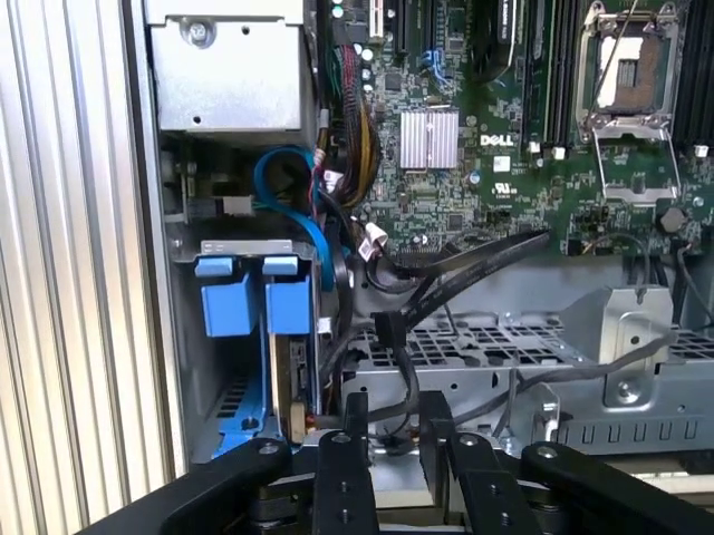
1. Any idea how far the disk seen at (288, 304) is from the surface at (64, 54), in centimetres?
About 28.8 centimetres apart.
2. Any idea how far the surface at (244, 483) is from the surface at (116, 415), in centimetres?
About 35.8 centimetres apart.
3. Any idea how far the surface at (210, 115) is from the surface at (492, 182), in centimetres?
About 23.3 centimetres apart.
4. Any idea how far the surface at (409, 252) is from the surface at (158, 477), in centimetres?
About 30.9 centimetres apart.
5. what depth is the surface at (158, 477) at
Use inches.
Estimated at 15.8 inches.
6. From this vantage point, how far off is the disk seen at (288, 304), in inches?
8.6 inches, roughly.
